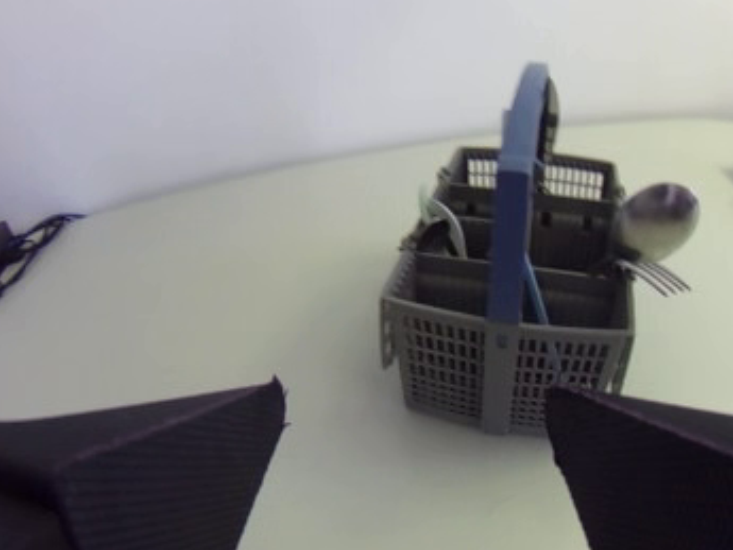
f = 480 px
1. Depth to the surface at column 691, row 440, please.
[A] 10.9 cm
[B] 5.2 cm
B
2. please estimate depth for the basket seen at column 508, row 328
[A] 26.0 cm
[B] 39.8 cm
A
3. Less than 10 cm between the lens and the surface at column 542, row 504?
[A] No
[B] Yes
A
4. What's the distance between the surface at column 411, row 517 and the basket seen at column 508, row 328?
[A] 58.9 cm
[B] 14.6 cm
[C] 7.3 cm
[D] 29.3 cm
B
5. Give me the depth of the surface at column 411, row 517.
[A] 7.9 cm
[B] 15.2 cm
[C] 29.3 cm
C
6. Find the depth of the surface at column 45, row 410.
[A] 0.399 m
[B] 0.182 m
A
